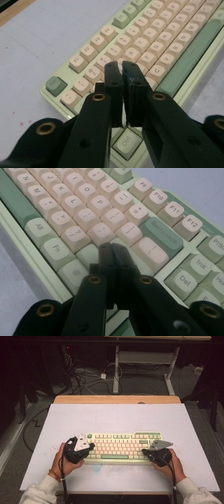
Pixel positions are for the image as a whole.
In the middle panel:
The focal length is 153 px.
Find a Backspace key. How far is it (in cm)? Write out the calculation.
Position in the image: (163, 234)
Edge pixels: (145, 222), (178, 250)
Size in pixels = sqrt((178 - 145)**2 + (250 - 222)**2) = 43 px
Real size ~ 3.4 cm
Distance = focal length * real size / size in pixels = 153 * 3.4 / 43 = 12.1 cm
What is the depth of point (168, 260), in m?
0.121
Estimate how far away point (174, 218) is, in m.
0.132
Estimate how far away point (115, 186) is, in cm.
14.2
